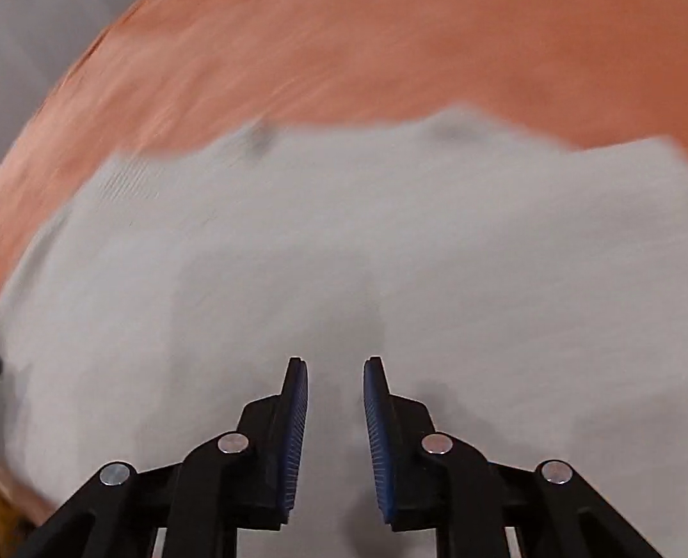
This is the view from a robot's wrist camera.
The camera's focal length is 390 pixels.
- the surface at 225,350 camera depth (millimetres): 186
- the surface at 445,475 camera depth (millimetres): 73
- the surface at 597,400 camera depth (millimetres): 140
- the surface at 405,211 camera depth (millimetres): 199
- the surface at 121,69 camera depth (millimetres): 396
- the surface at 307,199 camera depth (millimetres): 216
